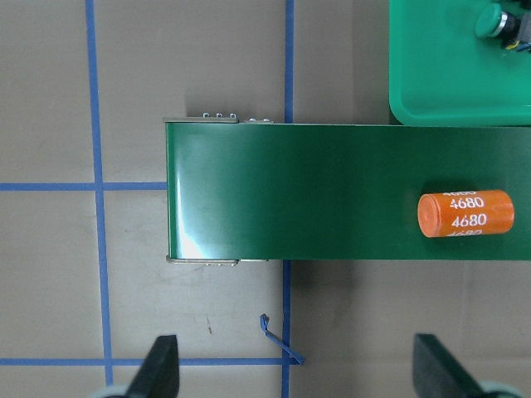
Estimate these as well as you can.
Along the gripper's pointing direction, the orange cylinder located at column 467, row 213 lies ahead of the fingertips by 22.2 cm.
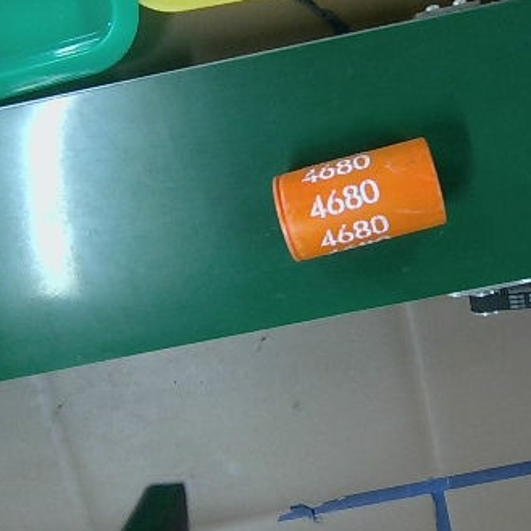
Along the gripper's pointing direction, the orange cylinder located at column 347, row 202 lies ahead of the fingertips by 20.6 cm.
